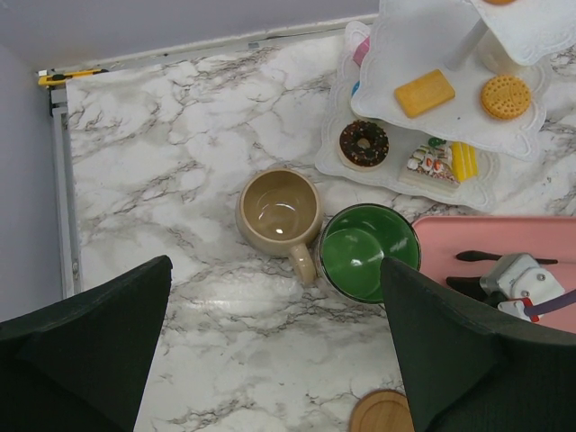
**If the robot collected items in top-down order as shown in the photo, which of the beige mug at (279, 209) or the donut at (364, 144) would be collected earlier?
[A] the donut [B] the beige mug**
A

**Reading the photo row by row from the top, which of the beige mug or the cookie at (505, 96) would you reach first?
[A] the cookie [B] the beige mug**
A

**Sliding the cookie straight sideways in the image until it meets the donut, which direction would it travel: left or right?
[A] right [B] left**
B

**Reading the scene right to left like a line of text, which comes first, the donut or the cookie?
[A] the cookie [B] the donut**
A

